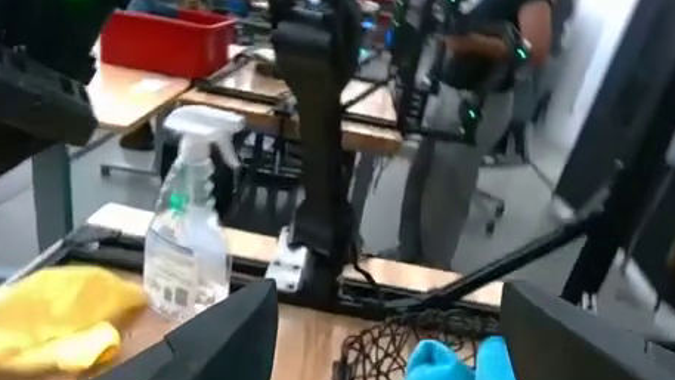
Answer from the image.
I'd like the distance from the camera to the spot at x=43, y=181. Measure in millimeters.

1687 mm.

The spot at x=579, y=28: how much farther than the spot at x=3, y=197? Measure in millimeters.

690 mm.

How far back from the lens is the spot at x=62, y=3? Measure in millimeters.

258 mm.

